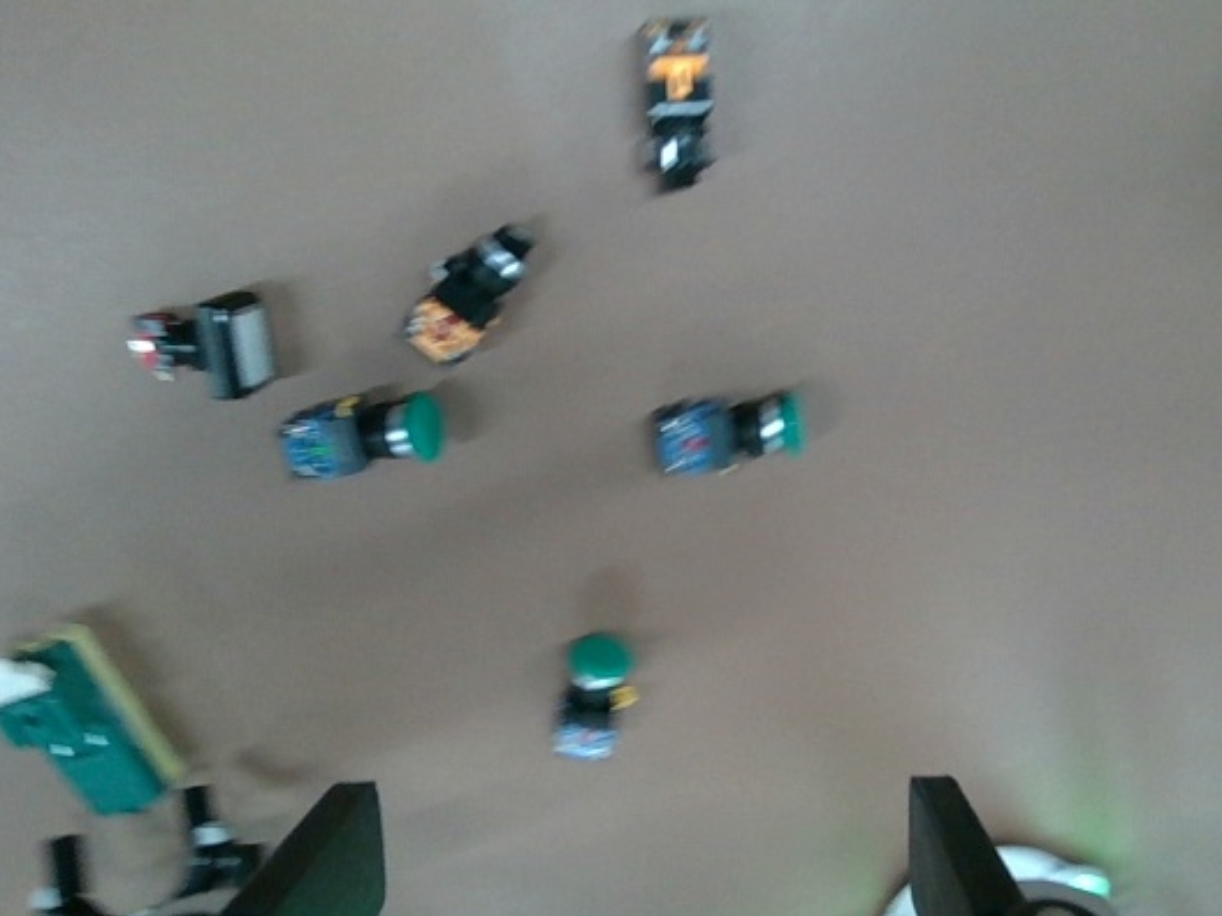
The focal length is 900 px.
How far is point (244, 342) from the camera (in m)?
0.451
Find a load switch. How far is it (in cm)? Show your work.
Location: (82, 724)
Opposite edges: (19, 650), (132, 812)
Size in pixels = √((132 − 19)² + (812 − 650)²) = 198 px
True size ≈ 12.1 cm
Distance = focal length × true size / size in pixels = 900 × 12.1 / 198 = 55.0 cm
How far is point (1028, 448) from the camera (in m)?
0.543
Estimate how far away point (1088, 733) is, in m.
0.638
